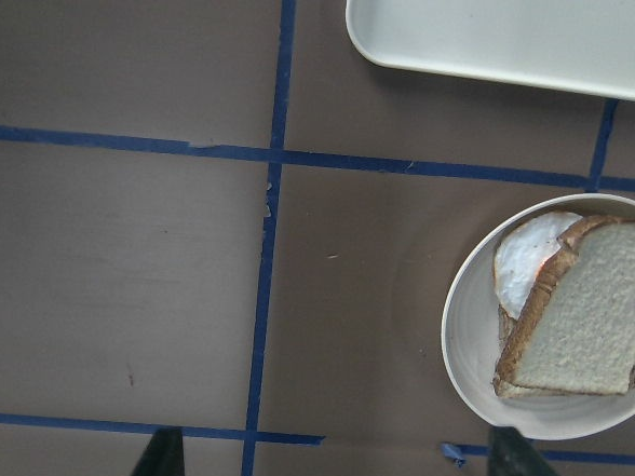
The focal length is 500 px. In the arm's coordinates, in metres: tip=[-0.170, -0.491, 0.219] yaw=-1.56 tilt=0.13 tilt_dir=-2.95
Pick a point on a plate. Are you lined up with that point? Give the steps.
Plate: pixel (552, 418)
Where the gripper would land: (303, 263)
Offset right in the picture: about 0.205 m
Offset up in the picture: about -0.135 m
Picture right, in the arm's axes = (cos(yaw), sin(yaw)) = (cos(-1.56), sin(-1.56)) = (0.011, -1.000)
Picture up, in the arm's axes = (-sin(yaw), cos(yaw)) = (1.000, 0.011)
Move = offset right * picture right + offset up * picture up = 0.205 * (0.011, -1.000) + (-0.135) * (1.000, 0.011) = (-0.133, -0.206) m
Target = tip + move = (-0.170, -0.491) + (-0.133, -0.206) = (-0.303, -0.697) m
Length of the move = sqrt((-0.133)^2 + (-0.206)^2) = 0.245 m
Lined up (within 0.02 m)? 0.245 >= 0.02, so no
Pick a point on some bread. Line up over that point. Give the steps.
Bread: pixel (571, 340)
Where the gripper would land: (303, 263)
Offset right in the picture: about 0.197 m
Offset up in the picture: about -0.056 m
Picture right, in the arm's axes = (cos(yaw), sin(yaw)) = (cos(-1.56), sin(-1.56)) = (0.011, -1.000)
Picture up, in the arm's axes = (-sin(yaw), cos(yaw)) = (1.000, 0.011)
Move = offset right * picture right + offset up * picture up = 0.197 * (0.011, -1.000) + (-0.056) * (1.000, 0.011) = (-0.054, -0.198) m
Target = tip + move = (-0.170, -0.491) + (-0.054, -0.198) = (-0.224, -0.689) m
Length of the move = sqrt((-0.054)^2 + (-0.198)^2) = 0.205 m
Lined up before moving (within 0.02 m)? 0.205 >= 0.02, so no
